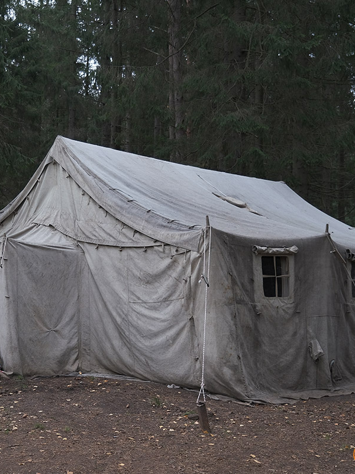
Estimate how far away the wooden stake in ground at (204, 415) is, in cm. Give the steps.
Edges: (200, 401), (206, 433)
Physical span ≈ 32.0 cm
Span in the image = √((206 − 200)² + (433 − 401)²) = 33 px
Focal length ≈ 580 px
Depth = focal length × physical span / span in the image = 580 × 32.0 / 33 = 562.4 cm
